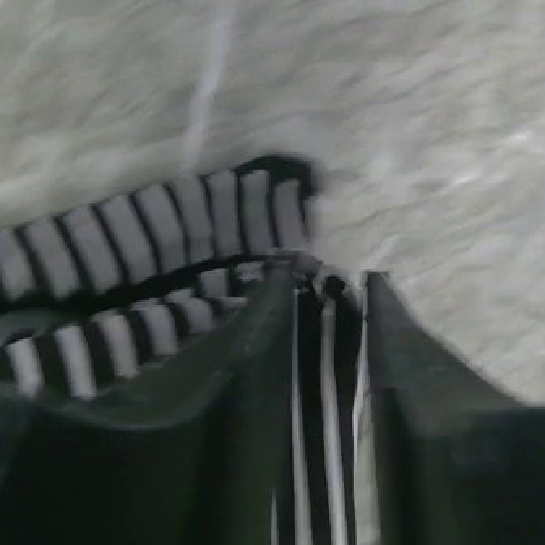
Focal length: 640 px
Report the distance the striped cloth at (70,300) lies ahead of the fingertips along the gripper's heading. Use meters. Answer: 0.006 m
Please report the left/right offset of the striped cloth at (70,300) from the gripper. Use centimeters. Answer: left 7.1 cm
